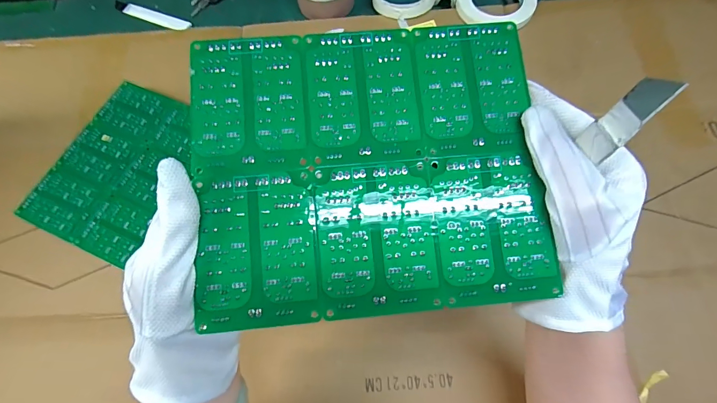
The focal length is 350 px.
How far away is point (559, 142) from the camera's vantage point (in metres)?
0.20

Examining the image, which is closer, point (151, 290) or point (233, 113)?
point (151, 290)

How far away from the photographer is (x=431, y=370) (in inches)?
14.36

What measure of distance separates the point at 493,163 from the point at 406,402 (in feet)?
0.89

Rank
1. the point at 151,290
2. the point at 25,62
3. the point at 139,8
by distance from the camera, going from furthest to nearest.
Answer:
the point at 139,8
the point at 25,62
the point at 151,290

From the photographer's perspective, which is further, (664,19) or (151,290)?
(664,19)

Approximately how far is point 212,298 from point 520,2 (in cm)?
57.0

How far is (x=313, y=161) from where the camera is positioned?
21.2 cm

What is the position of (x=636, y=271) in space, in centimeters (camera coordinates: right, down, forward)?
(33.8, 8.5, 42.6)

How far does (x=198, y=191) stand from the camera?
8.08 inches

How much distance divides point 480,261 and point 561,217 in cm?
5.1

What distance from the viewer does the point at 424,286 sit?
0.20 meters

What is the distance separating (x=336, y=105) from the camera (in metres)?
0.22

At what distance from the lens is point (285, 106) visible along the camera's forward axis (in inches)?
8.52

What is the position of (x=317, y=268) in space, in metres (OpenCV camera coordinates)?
(-0.024, 0.039, 0.203)

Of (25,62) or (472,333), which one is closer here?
(472,333)

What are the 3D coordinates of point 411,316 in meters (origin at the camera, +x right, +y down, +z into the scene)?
(0.057, 0.123, 0.375)

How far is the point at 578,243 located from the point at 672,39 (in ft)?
1.72

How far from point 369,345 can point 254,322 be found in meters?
0.21

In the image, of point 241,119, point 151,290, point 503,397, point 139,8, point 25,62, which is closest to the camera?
point 151,290

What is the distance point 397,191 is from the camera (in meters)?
0.21

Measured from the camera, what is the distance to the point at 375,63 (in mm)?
224

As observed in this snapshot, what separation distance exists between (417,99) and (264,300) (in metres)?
0.15
